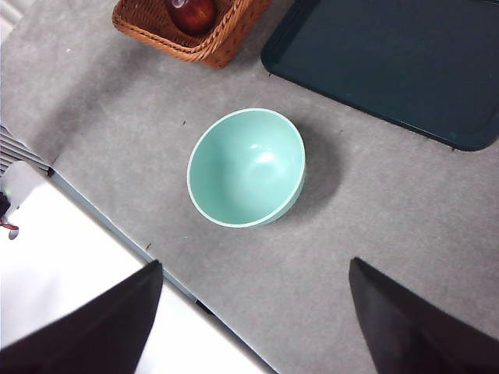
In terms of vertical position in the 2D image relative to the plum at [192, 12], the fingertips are further down.
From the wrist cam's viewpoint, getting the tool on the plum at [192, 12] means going up.
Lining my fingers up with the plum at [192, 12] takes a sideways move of 3 inches left.
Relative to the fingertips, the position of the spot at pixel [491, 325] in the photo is lower.
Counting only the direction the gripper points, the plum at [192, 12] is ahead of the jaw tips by 15 inches.
